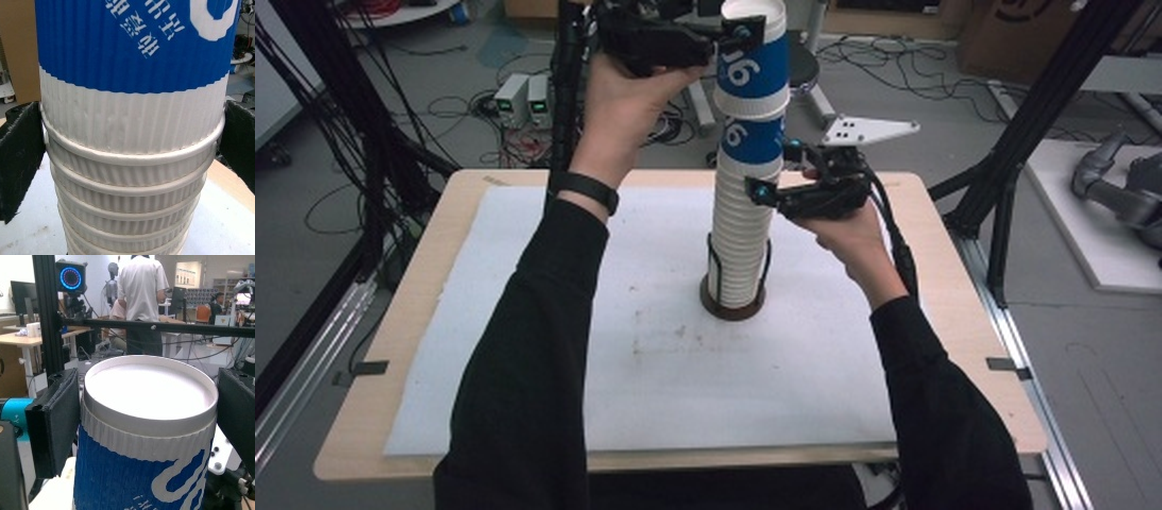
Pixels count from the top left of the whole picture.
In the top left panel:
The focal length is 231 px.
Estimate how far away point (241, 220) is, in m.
0.362
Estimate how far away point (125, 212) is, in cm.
8.2
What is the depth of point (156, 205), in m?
0.081
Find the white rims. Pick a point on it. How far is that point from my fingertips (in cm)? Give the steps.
Where the fingertips would meet: pixel (131, 145), depth ≈ 11.2 cm
White rims: pixel (133, 175), depth ≈ 7.2 cm
Ahead = object depth − fingertip depth = 7.2 − 11.2 = -4.0 cm
Right of the fingertips ≈ -0.3 cm
Down from the fingertips ≈ 0.7 cm
Distance = √(ahead² + right² + down²) = √((-4.0)² + (-0.3)² + 0.7²) = 4.1 cm
